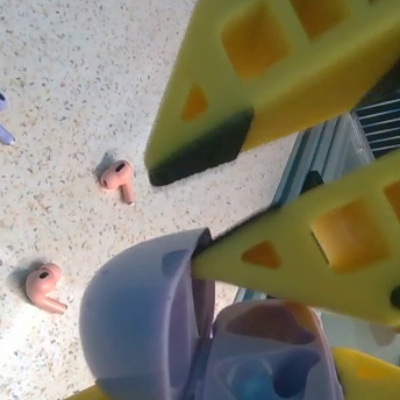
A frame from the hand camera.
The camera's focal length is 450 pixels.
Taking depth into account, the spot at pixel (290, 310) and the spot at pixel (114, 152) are 26.5 centimeters apart.
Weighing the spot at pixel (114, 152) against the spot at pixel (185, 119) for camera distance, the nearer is the spot at pixel (185, 119).
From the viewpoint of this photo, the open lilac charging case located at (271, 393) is 6.3 centimeters away.
